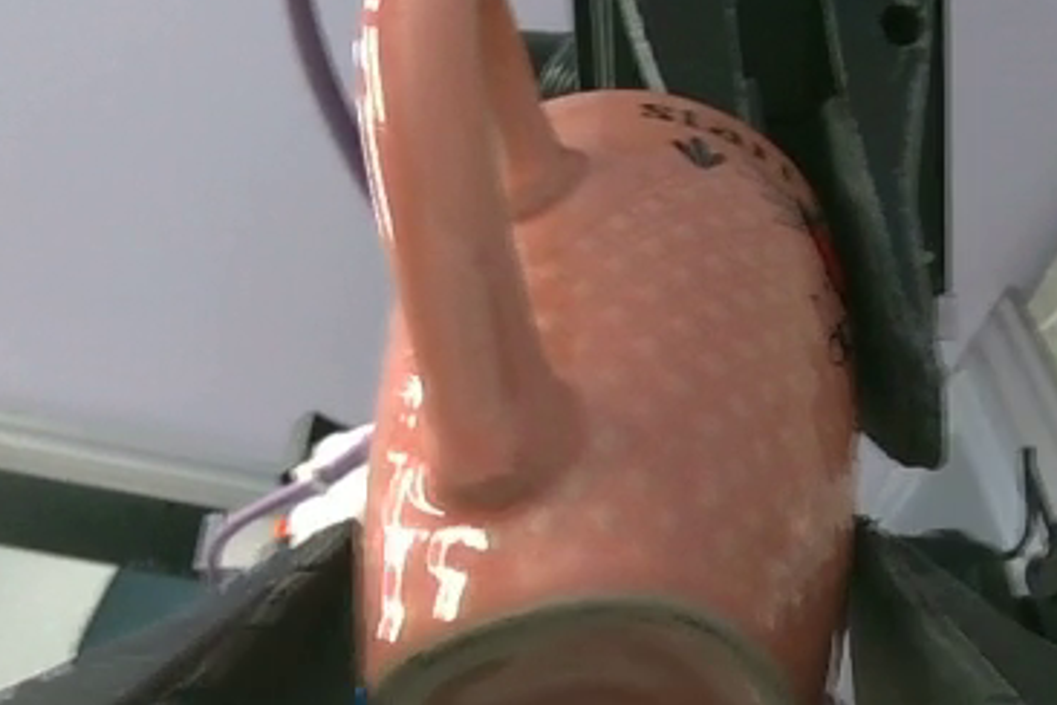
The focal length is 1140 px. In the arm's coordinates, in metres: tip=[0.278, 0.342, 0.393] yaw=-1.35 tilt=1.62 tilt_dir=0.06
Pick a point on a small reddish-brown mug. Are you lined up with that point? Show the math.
Small reddish-brown mug: at (605, 561)
Where the gripper would land if it went straight down: right of the image
Gap right in the image: about 0.029 m (as if seen from straight overhead; perspective puts the point's pixel left of the landing spot)
Gap up in the image: about -0.030 m
Image right, in the arm's axes = (cos(yaw), sin(yaw)) = (cos(-1.35), sin(-1.35)) = (0.219, -0.976)
Image up, in the arm's axes = (-sin(yaw), cos(yaw)) = (0.976, 0.219)
Move = gap right * image right + gap up * image up = 0.029 * (0.219, -0.976) + (-0.030) * (0.976, 0.219) = (-0.023, -0.035) m
New position = tip + move = (0.278, 0.342) + (-0.023, -0.035) = (0.255, 0.307) m
Length of the move = sqrt((-0.023)^2 + (-0.035)^2) = 0.042 m
Lined up (within 0.02 m)? 0.042 >= 0.02, so no
